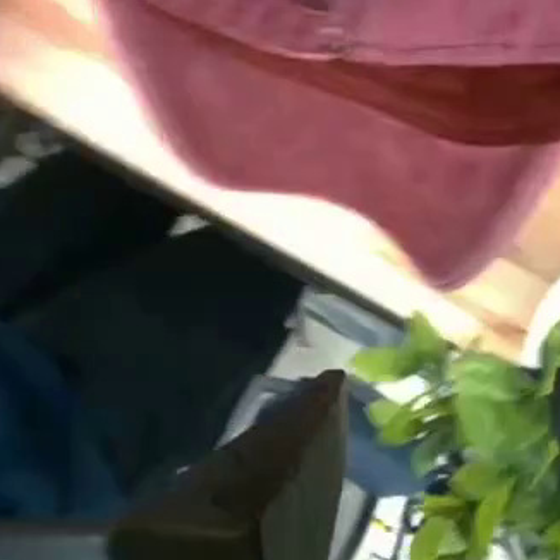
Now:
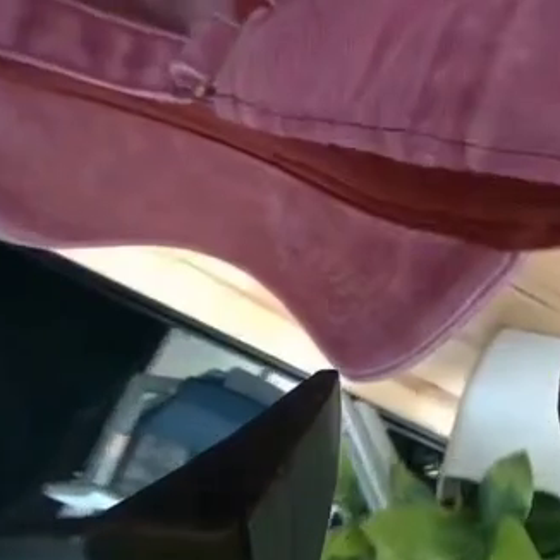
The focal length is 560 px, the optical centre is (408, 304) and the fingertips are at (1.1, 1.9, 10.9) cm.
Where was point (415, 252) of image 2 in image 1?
[491, 170]
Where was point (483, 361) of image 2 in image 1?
[554, 293]
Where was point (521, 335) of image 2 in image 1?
out of view
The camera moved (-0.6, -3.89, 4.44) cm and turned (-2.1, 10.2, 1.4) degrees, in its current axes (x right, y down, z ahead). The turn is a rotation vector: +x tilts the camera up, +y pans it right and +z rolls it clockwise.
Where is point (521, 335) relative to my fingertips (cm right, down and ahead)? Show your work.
Match in image 1: out of view, so can't triangulate
Depth ≈ 21.5 cm
Right of the camera = (x - centre x) · depth / focal length = (521 - 408) · 21.5 / 560 = 4.3 cm
Down from the camera = (y - centre y) · depth / focal length = (335 - 304) · 21.5 / 560 = 1.2 cm
Offset = (right, down, depth) - fingertips = (4.3, 1.2, 21.5) - (1.1, 1.9, 10.9) = (3.2, -0.7, 10.6) cm
Would closing now pinch that exact spot? no
